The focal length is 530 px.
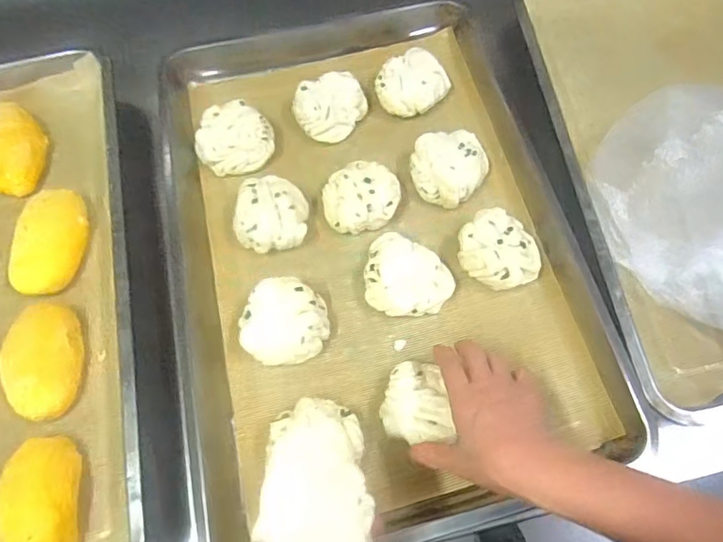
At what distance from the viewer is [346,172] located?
0.595m

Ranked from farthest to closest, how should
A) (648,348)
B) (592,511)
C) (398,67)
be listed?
(398,67) → (648,348) → (592,511)

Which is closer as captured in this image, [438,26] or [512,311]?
[512,311]

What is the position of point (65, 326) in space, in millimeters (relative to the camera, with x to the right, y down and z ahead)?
(-292, 55, 568)

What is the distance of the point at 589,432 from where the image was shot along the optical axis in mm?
480

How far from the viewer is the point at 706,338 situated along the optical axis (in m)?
0.514

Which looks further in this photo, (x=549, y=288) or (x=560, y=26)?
(x=560, y=26)

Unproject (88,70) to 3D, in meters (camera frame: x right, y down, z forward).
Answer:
(-0.335, -0.249, 0.701)

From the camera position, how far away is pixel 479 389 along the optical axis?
413 mm

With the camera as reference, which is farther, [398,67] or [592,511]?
[398,67]

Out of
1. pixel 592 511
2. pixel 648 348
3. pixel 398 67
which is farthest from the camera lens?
pixel 398 67

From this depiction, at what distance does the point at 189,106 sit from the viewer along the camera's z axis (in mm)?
689

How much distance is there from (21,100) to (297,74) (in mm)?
333

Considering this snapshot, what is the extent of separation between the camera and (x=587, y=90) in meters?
0.652

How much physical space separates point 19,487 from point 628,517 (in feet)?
1.635

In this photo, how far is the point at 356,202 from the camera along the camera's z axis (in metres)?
0.580

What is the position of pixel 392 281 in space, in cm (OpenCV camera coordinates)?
(3.2, 1.1, 53.7)

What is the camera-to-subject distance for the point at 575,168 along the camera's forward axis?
0.557 meters

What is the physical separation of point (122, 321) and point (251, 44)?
40.4cm

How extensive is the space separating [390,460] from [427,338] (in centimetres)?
12.6

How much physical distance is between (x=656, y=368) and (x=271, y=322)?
1.297ft

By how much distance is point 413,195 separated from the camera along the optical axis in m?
0.620

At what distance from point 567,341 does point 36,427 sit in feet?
1.742
